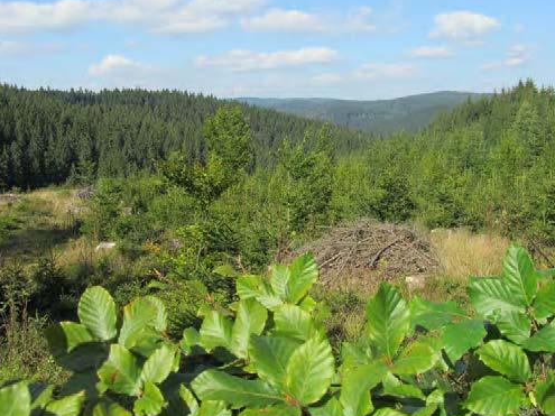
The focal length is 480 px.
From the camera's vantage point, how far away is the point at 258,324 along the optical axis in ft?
2.63

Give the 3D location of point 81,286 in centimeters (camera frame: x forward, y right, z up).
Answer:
(998, -399, -159)

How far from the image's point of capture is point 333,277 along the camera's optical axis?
7.93 meters

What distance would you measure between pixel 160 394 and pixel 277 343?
17 centimetres

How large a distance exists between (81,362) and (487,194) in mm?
18747

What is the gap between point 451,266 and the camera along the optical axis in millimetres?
7966

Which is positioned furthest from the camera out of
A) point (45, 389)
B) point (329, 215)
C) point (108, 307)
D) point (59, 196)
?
point (59, 196)

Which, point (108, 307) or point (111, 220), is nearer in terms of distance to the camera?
point (108, 307)

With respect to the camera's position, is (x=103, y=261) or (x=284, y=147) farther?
(x=284, y=147)

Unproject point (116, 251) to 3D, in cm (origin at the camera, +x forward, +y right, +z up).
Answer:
(1592, -526, -142)

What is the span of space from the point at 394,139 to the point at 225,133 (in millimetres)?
33010

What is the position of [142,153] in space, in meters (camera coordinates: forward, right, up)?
(70.78, -19.72, 8.11)

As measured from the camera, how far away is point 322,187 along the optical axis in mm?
19234

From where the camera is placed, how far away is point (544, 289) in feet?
2.36

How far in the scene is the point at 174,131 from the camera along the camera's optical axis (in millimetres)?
79051

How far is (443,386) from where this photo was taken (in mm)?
807

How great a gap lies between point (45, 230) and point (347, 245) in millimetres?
17621

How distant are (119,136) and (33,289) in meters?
66.8

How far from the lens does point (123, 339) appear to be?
762 millimetres

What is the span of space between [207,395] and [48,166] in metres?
64.0

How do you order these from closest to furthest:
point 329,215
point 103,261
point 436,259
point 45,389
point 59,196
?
point 45,389 → point 436,259 → point 103,261 → point 329,215 → point 59,196

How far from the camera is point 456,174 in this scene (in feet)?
75.6

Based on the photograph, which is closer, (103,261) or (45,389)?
(45,389)
